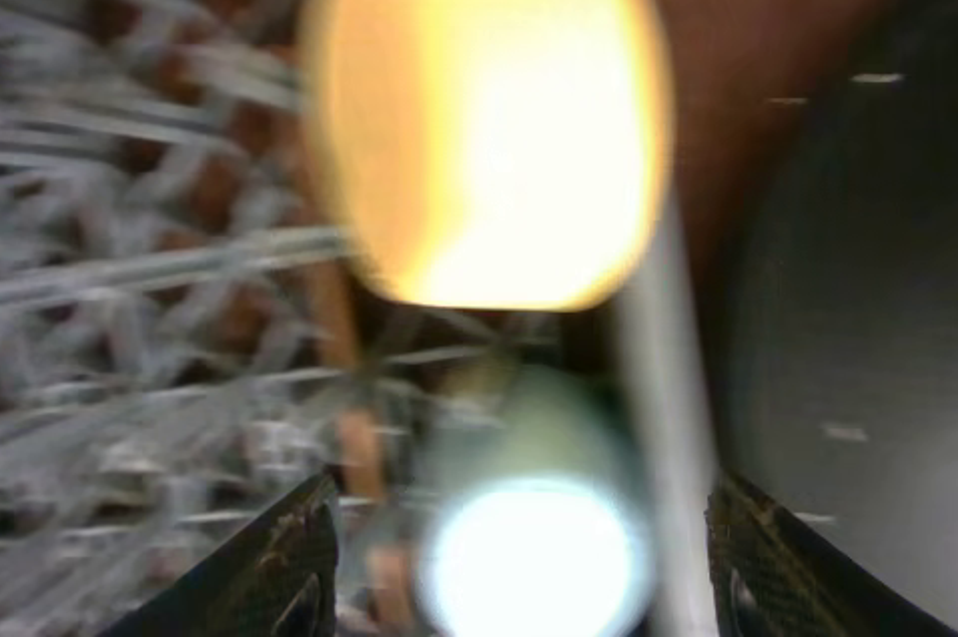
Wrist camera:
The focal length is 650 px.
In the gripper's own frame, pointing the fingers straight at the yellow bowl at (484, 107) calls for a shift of 10 millimetres to the left and 42 millimetres up.
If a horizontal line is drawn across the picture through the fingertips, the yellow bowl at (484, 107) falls above it.
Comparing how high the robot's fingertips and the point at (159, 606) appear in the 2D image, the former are higher.
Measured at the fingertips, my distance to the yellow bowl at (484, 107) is 89 millimetres.
